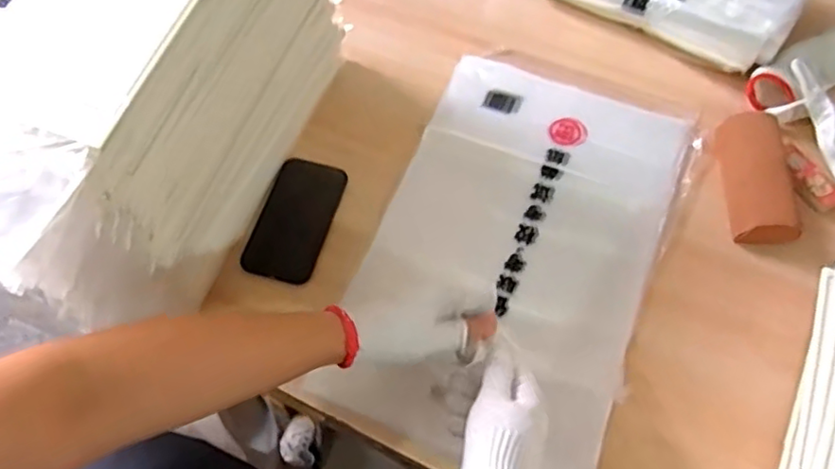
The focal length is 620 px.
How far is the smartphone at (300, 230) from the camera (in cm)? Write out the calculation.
Opposite edges: (316, 162), (270, 280)
Real size across the line of sight ≈ 14.1 cm
Apparent size = √((316 − 270)² + (280 − 162)²) = 127 px
Depth = focal length × real size ÷ apparent size = 620 × 14.1 ÷ 127 = 68.8 cm
